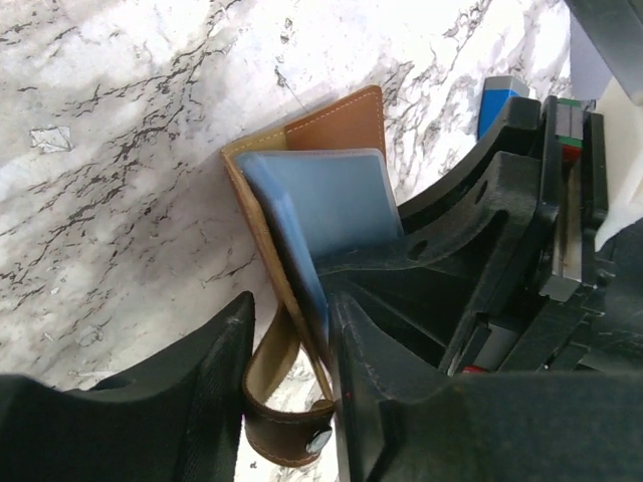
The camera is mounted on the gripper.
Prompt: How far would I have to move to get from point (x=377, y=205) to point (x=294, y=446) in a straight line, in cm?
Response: 9.1

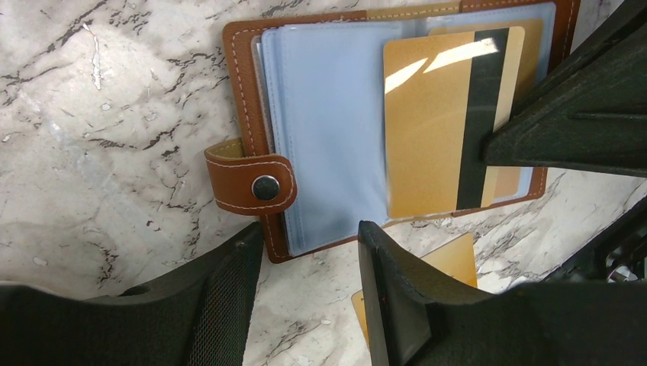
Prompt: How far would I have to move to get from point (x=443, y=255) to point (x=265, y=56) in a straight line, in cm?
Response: 15.6

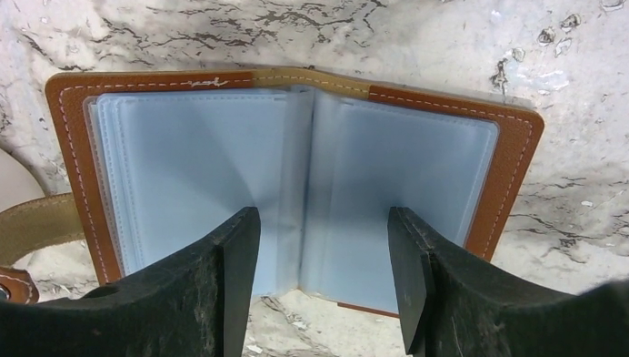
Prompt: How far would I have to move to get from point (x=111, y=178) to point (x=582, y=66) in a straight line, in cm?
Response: 15.9

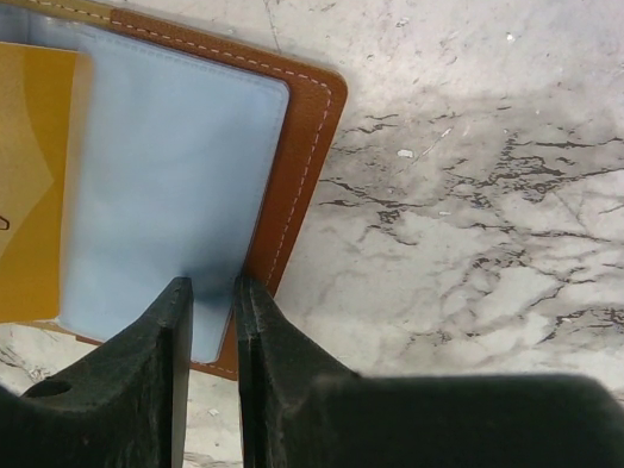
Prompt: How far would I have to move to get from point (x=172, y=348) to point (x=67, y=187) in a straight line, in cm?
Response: 6.3

